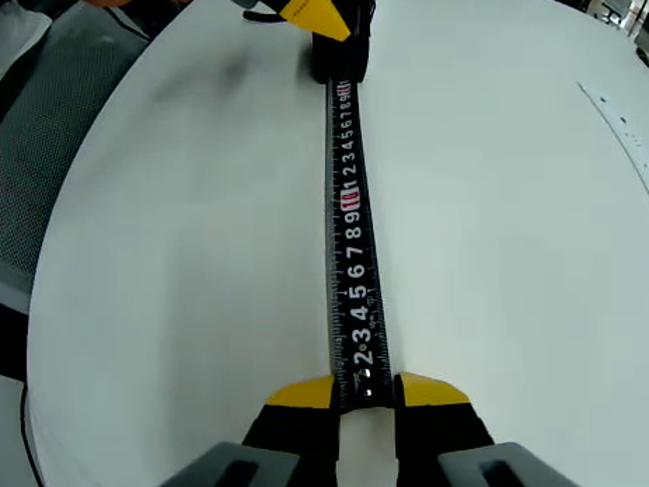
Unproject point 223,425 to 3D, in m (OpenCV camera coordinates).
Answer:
(-0.054, 0.091, 0.124)

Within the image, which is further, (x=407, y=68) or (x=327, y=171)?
(x=407, y=68)

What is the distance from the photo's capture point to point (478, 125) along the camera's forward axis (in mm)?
184

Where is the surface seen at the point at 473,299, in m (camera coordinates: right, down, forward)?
(0.075, 0.029, 0.136)

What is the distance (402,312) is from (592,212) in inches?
6.26

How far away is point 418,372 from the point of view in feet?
0.412

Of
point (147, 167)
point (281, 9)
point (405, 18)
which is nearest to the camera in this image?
point (281, 9)

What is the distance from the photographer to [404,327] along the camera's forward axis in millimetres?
135

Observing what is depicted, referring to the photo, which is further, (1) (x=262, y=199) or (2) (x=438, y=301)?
(1) (x=262, y=199)

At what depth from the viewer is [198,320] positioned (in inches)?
5.82

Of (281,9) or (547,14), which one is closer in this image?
(281,9)

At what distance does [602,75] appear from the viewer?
0.222 m

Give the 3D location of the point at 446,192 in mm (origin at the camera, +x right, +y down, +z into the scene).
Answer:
(71, -30, 163)

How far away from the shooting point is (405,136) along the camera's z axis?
184 mm

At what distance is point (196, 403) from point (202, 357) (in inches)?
1.02

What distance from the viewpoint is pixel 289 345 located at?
0.453ft

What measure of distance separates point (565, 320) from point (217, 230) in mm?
209

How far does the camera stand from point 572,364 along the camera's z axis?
0.111 meters

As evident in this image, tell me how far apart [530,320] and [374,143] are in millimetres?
143

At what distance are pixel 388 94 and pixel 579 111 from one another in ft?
0.652

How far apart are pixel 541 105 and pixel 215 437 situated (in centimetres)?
34.1

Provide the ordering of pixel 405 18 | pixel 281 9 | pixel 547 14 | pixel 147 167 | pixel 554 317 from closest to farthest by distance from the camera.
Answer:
pixel 554 317 → pixel 281 9 → pixel 147 167 → pixel 405 18 → pixel 547 14

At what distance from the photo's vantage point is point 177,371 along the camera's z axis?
13.7 cm
